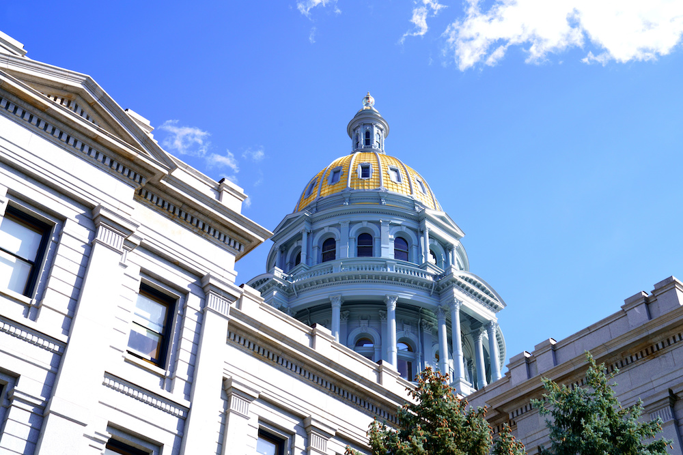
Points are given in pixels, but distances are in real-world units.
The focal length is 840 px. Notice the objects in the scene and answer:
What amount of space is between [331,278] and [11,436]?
4458 centimetres

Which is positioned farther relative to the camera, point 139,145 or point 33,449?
point 139,145

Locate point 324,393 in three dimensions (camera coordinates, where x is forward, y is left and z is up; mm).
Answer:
(21688, 450, -4285)

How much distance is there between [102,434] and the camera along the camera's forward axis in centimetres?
1545

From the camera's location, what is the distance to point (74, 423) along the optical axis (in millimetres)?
14812

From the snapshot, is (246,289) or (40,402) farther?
(246,289)

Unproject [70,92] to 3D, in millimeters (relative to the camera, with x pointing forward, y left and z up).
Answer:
(18562, 5985, 2989)

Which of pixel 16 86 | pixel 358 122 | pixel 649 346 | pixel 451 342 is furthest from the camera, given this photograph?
pixel 358 122

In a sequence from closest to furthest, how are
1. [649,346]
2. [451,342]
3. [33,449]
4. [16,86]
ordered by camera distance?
[33,449] < [16,86] < [649,346] < [451,342]

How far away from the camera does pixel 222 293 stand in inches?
763

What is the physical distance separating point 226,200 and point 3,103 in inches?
229

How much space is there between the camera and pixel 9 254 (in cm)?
1616

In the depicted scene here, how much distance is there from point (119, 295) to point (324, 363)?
20.9ft

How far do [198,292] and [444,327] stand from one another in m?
40.1

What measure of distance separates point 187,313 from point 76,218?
3162 millimetres

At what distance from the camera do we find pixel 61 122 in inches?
702

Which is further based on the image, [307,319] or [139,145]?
[307,319]

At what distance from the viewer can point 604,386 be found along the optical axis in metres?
18.2

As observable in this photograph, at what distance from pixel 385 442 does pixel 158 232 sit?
22.5ft

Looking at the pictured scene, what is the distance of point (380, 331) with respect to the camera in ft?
194

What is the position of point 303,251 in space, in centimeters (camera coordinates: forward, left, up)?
(6216, 281, -177)

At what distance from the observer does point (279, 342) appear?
20875 millimetres

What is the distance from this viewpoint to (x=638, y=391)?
70.0 feet
